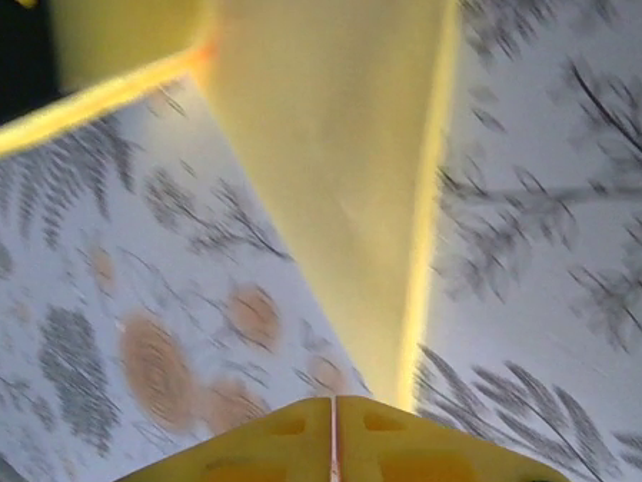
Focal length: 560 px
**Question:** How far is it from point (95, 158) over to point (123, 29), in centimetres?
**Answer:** 9.1 centimeters

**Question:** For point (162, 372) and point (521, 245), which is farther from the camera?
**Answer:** point (162, 372)

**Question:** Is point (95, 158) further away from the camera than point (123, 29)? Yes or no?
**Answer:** yes

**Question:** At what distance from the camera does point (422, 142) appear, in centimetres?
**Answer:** 10.9 centimeters

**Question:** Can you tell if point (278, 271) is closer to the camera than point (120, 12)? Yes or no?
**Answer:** no

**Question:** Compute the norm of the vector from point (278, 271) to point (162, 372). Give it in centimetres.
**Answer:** 7.1 centimeters

